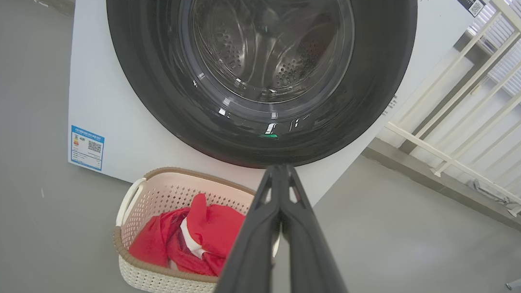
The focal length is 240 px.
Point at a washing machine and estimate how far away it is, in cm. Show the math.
Pixel: (250, 62)
Edge pixels: (70, 83), (420, 83)
Apparent span = 420 - 70 = 350 px
Actual span ≈ 66.9 cm
Depth = focal length × actual span / apparent span = 240 × 66.9 / 350 = 45.9 cm
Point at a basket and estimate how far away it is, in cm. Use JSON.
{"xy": [168, 187], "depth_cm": 53.2}
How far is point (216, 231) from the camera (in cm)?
47.1
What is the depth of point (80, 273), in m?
0.406
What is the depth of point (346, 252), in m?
0.791
